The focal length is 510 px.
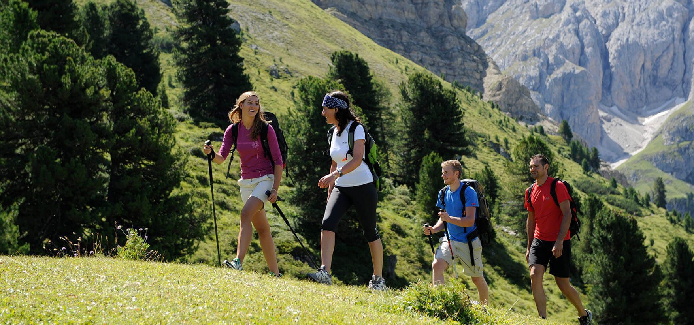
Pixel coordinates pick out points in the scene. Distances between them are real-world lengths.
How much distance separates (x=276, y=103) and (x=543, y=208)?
161 feet

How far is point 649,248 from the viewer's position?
74.3m

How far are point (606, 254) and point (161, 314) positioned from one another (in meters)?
34.4

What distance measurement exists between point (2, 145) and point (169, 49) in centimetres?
4807

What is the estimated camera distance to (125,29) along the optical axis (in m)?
45.0

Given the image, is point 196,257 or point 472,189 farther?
point 196,257

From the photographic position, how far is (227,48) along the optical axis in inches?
1705

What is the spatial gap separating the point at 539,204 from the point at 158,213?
647 inches

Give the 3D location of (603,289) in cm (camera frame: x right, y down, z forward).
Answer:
(1670, 827, 3260)

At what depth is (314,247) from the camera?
91.9ft

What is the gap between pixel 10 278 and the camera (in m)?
6.14

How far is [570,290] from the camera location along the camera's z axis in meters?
8.94

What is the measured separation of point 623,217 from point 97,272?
35.2 m

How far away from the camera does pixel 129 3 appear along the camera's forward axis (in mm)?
45749

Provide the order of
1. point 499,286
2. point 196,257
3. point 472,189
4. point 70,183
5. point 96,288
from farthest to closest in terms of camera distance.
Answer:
point 499,286 → point 196,257 → point 70,183 → point 472,189 → point 96,288

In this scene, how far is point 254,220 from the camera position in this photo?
815 cm

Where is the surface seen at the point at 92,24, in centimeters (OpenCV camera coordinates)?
(-2045, -1113, 4127)

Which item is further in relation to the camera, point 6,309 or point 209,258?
point 209,258

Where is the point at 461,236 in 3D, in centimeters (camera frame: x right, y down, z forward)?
(186, 120, 816)

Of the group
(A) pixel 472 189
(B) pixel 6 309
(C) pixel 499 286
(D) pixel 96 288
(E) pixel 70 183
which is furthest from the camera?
(C) pixel 499 286

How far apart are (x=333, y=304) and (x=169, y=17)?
259 feet

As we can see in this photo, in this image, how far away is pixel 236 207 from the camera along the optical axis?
28.1 metres

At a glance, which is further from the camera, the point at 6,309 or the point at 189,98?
the point at 189,98
